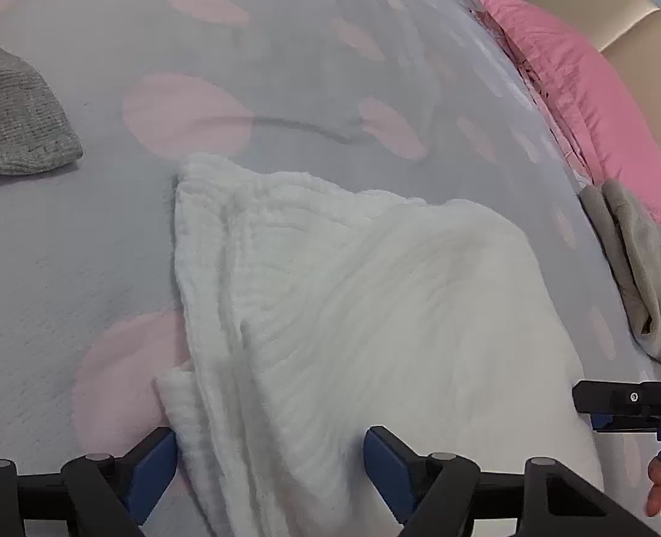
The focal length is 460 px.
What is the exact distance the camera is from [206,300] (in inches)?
6.48

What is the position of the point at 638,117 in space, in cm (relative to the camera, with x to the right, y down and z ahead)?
(79.0, -40.8, 92.8)

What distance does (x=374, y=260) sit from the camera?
7.24 inches

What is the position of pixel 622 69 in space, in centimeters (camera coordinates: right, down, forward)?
(93.9, -65.7, 114.0)

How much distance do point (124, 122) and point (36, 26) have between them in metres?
0.097

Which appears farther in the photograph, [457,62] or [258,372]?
[457,62]

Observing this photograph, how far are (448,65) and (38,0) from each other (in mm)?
537

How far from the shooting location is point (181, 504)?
5.26 inches

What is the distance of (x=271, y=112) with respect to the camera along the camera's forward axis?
269 millimetres

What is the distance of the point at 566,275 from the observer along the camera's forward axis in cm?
47.1

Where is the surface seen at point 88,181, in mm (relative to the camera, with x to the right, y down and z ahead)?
(-99, -39, 170)

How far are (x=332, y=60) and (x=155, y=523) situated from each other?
36.5 centimetres

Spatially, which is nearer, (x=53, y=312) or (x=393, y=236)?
(x=53, y=312)

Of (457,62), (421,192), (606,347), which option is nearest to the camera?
(421,192)

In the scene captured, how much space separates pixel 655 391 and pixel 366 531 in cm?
20.4

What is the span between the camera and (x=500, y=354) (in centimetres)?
21.0

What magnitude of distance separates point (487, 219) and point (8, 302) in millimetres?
251

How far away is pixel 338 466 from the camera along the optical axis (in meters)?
0.131

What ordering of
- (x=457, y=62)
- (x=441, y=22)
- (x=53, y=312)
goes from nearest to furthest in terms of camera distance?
1. (x=53, y=312)
2. (x=457, y=62)
3. (x=441, y=22)

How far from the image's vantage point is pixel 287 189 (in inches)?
7.23

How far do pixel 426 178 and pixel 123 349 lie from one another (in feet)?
0.895

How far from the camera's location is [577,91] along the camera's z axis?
2.911 ft

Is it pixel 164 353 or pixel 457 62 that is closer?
pixel 164 353
